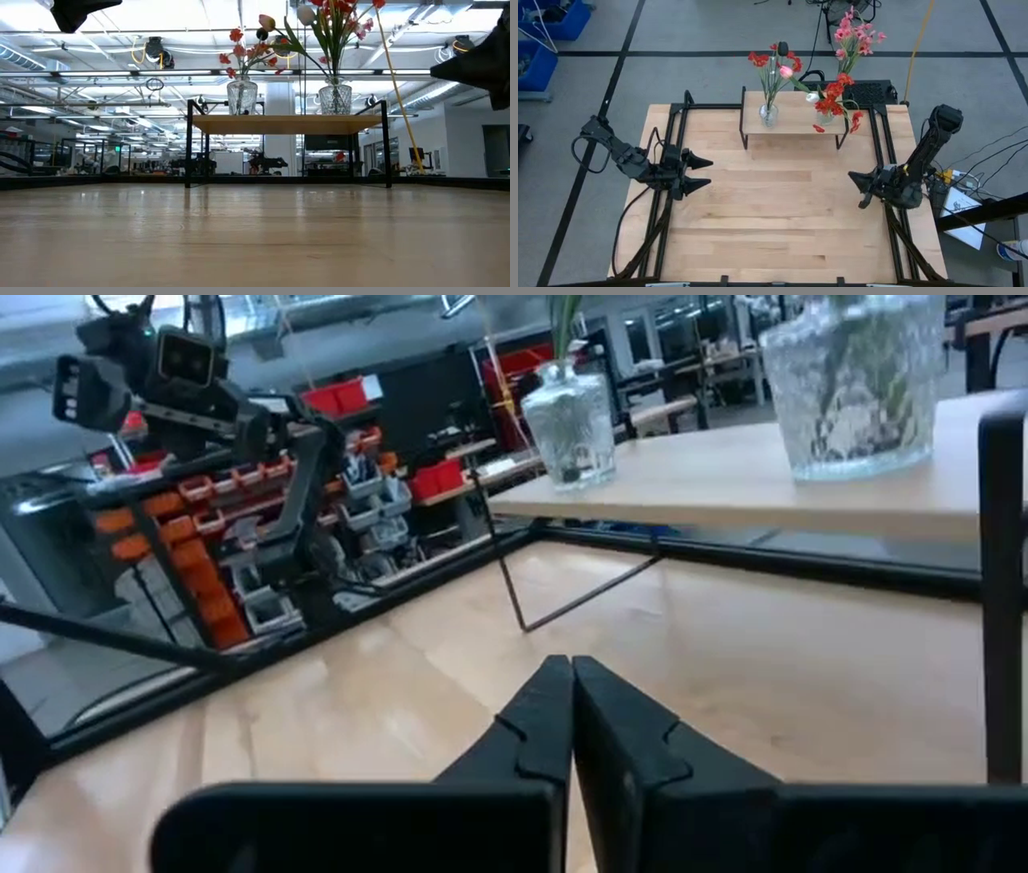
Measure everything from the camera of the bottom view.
Question: what is distance of the spot at column 938, row 659 to the camera
In mm, please. A rough figure will do. Leave out the unit.
Answer: 324

Question: what is distance of the vases near column 846, row 376 to the camera
In mm, please. A rough figure will do. Leave out the unit.
Answer: 226

Question: what is distance of the spot at column 582, row 527 to the camera
In mm, please. A rough figure will do. Leave out the unit.
Answer: 810

Question: what is distance of the spot at column 721, row 695 to the camera
In mm, please. A rough figure will do. Leave out the unit.
Answer: 358

